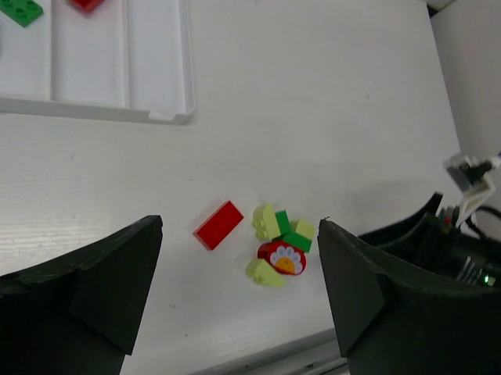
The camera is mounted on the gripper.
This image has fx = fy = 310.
**Reply with right or left: which side of the white tray located at (115, 64) is the green brick located at (284, 226) on in the image?**
right

**Which way does the green lego located at (23, 15) have to go in the picture to reach the green brick located at (284, 226)? Up or down?**
down

**Which side of the green brick located at (284, 226) is the green lego located at (23, 15) on in the image, left or right?**
left

**Down or up in the picture: which way must the green brick located at (284, 226) go to end up at the white tray located at (115, 64)?**
up

